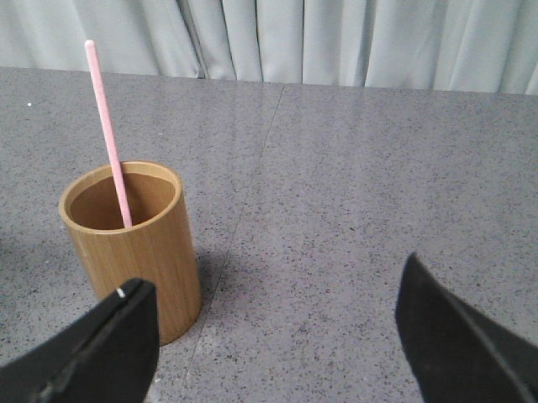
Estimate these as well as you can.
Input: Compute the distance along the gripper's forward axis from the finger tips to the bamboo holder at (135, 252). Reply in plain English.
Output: Around 14.3 cm forward.
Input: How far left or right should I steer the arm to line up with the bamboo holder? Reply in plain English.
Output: About 9.0 cm to the left.
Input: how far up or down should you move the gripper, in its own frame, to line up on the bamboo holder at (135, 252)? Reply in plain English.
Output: You'd move 6.2 cm down.
